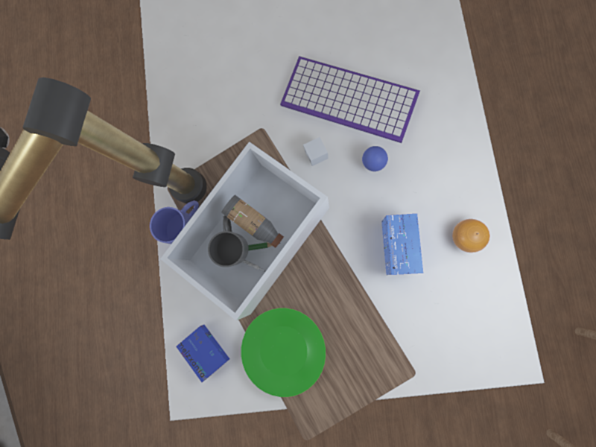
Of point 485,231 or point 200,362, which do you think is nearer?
point 485,231

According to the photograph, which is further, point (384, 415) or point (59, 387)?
point (59, 387)

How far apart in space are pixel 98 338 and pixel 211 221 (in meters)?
1.09

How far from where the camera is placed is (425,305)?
0.80 m

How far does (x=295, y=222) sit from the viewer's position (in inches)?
33.45

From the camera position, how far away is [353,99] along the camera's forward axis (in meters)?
0.86

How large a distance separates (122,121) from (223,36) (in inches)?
38.15

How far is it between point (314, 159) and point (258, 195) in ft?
0.51

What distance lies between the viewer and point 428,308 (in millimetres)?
797

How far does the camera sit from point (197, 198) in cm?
86.2

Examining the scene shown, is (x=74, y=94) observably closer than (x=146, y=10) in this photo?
Yes

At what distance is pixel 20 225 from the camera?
1.68 m

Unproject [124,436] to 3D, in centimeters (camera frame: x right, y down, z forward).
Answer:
(-69.9, 86.1, 149.3)

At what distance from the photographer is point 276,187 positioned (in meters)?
0.87

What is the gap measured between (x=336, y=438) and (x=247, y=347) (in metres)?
0.84

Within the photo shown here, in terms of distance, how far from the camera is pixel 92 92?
173.3 centimetres

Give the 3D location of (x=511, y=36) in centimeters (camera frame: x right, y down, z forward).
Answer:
(89.3, -78.1, 154.9)

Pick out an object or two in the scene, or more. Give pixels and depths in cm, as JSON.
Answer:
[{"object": "box", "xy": [401, 244], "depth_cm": 74.0}, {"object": "keyboard", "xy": [350, 99], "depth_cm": 86.4}, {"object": "block", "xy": [316, 151], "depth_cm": 83.0}, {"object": "bottle", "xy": [252, 221], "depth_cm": 74.5}]
